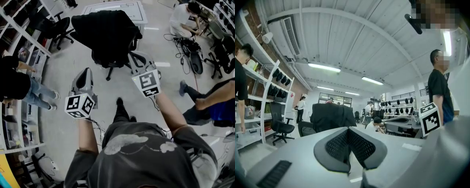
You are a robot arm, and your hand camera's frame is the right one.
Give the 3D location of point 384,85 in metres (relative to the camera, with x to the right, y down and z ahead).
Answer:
(2.070, -0.566, 3.713)

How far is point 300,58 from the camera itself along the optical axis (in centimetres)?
186.1

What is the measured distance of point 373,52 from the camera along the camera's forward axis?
1.695 m

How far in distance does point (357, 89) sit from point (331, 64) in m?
3.015

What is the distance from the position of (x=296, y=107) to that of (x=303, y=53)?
9.283 feet

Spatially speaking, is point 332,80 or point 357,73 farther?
point 332,80

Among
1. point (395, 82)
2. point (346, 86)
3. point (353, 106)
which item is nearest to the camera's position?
point (395, 82)

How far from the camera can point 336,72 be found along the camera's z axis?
2.996 metres

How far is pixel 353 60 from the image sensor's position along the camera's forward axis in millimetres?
2134

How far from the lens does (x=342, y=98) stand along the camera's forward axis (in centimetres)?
543.7

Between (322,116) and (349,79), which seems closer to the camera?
(322,116)

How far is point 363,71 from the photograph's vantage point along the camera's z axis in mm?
2753

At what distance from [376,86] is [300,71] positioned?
5011mm

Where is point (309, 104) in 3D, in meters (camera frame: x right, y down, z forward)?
(-3.708, 0.895, 4.424)

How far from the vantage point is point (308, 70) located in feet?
8.972

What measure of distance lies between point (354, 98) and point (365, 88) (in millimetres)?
1572

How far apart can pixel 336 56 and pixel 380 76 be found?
236.9 cm

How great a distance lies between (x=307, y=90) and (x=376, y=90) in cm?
607.7

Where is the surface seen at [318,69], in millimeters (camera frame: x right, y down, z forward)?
(-1702, -1271, 2709)

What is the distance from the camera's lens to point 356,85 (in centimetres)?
444.5

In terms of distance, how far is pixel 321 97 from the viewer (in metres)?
4.922

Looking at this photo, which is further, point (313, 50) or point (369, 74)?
point (369, 74)

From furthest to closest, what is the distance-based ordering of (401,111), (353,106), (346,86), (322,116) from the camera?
(353,106), (346,86), (401,111), (322,116)
